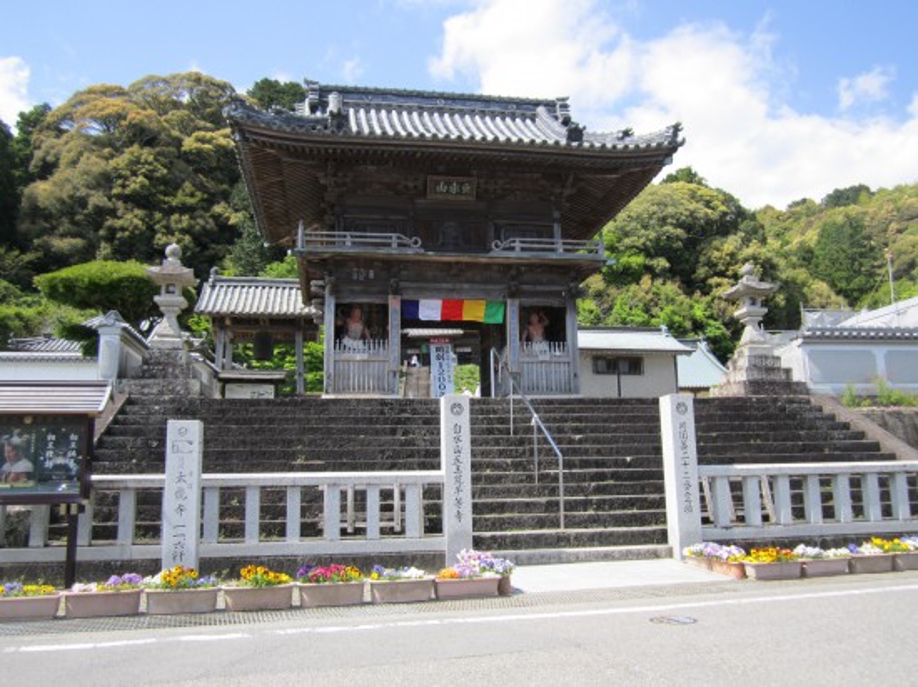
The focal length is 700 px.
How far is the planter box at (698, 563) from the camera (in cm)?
811.7
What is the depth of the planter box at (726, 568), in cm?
755.3
